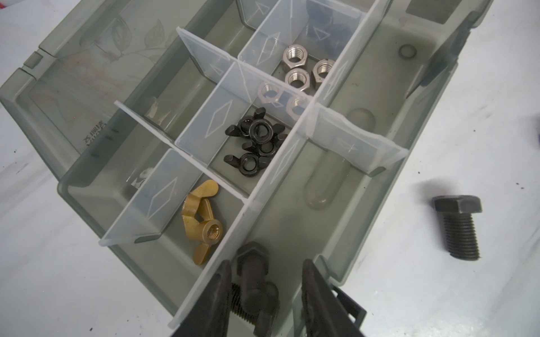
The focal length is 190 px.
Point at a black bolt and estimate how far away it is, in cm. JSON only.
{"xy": [456, 207], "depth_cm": 12.9}
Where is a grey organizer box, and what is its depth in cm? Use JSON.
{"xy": [128, 158], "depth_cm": 17.9}
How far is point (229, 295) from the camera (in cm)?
9.1
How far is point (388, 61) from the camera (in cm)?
18.3
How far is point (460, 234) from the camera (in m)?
0.13
